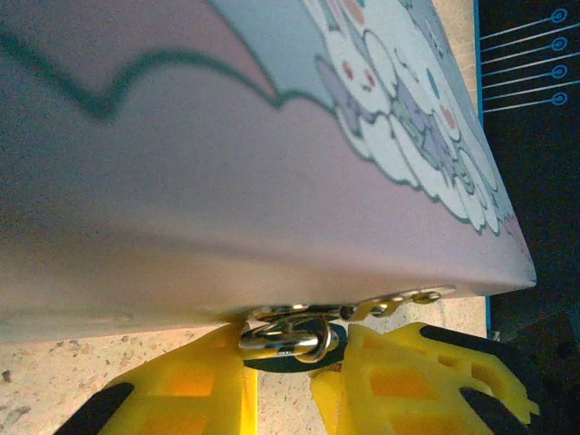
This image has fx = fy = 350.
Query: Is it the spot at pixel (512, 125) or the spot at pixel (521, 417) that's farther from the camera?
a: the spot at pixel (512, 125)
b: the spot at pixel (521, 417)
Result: a
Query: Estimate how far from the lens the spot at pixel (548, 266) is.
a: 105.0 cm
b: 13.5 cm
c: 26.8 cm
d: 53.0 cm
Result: d
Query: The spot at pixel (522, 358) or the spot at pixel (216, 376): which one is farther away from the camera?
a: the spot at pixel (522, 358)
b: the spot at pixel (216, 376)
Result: a
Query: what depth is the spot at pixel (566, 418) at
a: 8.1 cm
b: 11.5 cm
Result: b
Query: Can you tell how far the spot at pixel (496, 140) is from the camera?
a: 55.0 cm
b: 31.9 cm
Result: a
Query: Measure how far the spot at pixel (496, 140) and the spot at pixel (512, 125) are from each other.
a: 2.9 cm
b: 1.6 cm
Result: a
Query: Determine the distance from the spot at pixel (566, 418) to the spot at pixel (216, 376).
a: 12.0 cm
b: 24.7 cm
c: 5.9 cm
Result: a
